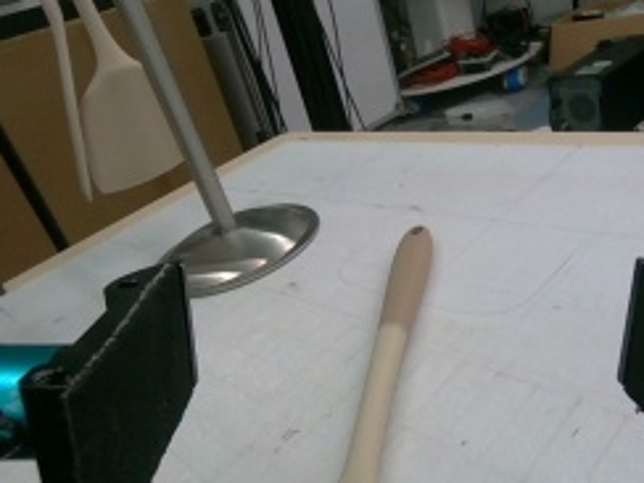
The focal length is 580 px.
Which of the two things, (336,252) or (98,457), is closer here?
(98,457)

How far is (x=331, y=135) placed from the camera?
2.328 feet

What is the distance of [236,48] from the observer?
2.33 m

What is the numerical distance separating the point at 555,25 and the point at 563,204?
2.56m

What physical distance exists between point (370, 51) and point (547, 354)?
103.07 inches

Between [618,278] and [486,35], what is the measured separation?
3239 mm

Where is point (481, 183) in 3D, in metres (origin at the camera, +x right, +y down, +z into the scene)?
(0.127, -0.046, 0.453)

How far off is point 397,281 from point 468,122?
2.56m

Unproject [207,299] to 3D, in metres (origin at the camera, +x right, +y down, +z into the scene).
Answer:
(-0.084, 0.043, 0.423)

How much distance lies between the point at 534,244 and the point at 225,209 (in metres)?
0.25

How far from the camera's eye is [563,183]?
1.337ft

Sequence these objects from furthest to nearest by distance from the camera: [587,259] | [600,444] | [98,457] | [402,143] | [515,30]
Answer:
[515,30] > [402,143] > [587,259] > [600,444] > [98,457]

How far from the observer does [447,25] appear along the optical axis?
3178 mm

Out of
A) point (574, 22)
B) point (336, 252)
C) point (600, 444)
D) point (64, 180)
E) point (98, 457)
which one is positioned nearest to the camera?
point (98, 457)

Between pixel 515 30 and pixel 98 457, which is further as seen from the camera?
pixel 515 30

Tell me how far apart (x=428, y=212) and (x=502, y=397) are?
0.687ft

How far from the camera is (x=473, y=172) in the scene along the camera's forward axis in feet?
1.56

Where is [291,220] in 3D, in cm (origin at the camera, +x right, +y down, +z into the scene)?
(-2.5, -1.8, 49.1)

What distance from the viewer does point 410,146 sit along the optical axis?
584 millimetres

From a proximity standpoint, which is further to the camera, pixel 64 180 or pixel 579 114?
pixel 64 180

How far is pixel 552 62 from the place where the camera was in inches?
104.54

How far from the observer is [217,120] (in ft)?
7.42

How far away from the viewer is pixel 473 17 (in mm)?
3431
